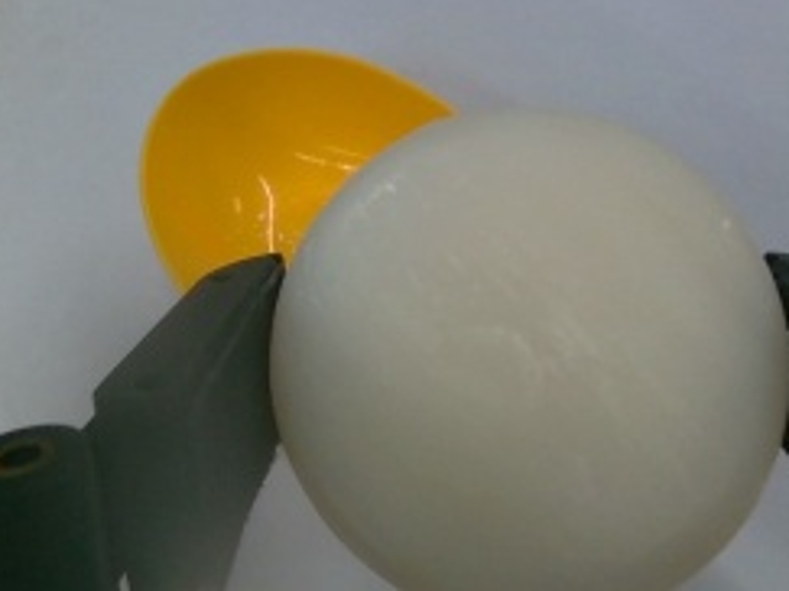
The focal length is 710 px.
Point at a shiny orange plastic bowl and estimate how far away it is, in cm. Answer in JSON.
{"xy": [267, 154], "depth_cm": 19.5}
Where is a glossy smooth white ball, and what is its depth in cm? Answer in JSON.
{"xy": [527, 362], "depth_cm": 7.5}
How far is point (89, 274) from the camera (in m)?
0.230
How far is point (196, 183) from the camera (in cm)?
18.6
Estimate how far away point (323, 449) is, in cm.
8.1
